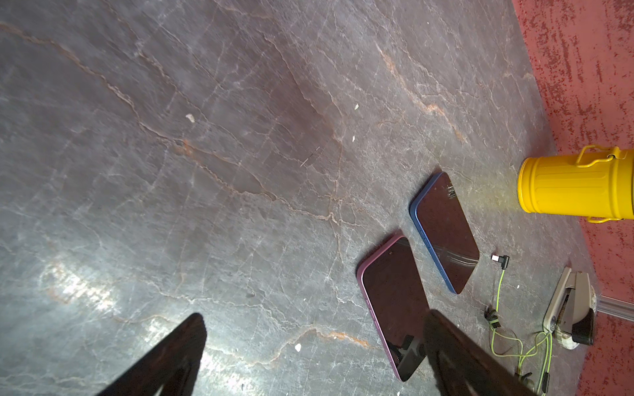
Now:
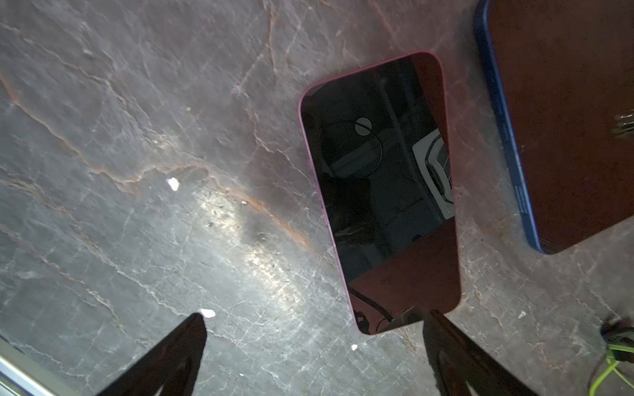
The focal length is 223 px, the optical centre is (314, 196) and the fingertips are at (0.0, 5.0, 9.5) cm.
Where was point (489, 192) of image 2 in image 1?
[431, 275]
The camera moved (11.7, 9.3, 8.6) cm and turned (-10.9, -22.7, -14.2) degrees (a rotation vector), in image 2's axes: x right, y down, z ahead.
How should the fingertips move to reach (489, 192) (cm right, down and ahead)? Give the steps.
In image 1: (431, 275)
Lens distortion: small, but non-square pixels can throw off triangulation
Estimated depth ≈ 13.3 cm
Right of the camera = (x − centre x) × depth ÷ focal length = (489 − 314) × 13.3 ÷ 223 = 10.4 cm
Down from the camera = (y − centre y) × depth ÷ focal length = (192 − 196) × 13.3 ÷ 223 = -0.2 cm
Offset = (right, down, depth) − fingertips = (10.4, -0.2, 13.3) − (0.0, 5.0, 9.5) = (10.4, -5.2, 3.8) cm
Is that point where the fingertips would close? no
